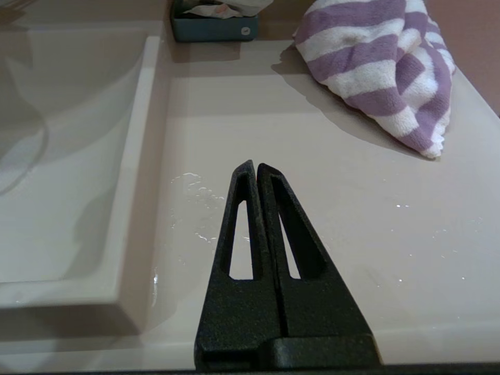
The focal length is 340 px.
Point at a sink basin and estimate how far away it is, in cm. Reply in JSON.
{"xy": [27, 104], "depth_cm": 41.1}
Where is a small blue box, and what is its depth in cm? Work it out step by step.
Position in the image: (194, 27)
Endpoints: (171, 21), (258, 21)
Size in pixels = 258 - 171 = 87 px
True size ~ 11.0 cm
Distance = focal length * true size / size in pixels = 340 * 11.0 / 87 = 43.0 cm
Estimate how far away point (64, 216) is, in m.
0.32
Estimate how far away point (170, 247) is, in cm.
27.8
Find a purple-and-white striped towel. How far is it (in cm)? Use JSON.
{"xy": [370, 46], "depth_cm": 32.4}
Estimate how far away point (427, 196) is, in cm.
29.9
